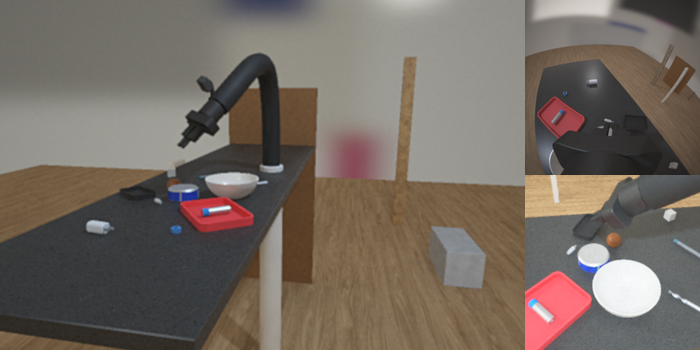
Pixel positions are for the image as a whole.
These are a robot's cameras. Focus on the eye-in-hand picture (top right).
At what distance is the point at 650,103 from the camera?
1615 mm

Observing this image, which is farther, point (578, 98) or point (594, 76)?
point (594, 76)

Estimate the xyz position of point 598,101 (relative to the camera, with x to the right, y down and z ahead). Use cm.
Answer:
(-6.5, 6.5, 38.0)

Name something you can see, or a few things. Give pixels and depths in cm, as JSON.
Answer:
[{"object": "plug", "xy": [608, 120], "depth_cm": 30.4}, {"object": "nut", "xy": [565, 94], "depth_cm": 35.4}, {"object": "tray", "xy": [564, 122], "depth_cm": 26.6}, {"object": "battery", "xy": [557, 117], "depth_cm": 25.4}]

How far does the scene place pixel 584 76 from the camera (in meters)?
0.498

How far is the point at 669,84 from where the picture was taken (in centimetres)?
229.5

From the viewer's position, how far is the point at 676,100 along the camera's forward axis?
1.838 meters

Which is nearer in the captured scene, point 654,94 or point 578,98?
point 578,98

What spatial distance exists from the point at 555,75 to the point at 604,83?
1.115 ft

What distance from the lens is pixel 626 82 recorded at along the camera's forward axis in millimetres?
1982

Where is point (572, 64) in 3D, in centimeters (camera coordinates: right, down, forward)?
(-31.6, -17.9, 57.7)

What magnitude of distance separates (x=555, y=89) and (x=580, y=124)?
26.0cm

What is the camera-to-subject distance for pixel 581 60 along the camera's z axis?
2.466 m

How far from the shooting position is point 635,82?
2082mm

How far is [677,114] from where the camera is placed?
1.475 meters

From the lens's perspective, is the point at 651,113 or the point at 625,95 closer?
the point at 625,95

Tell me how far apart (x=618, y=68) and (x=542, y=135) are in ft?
7.919

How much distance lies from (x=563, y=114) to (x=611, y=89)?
0.283 meters
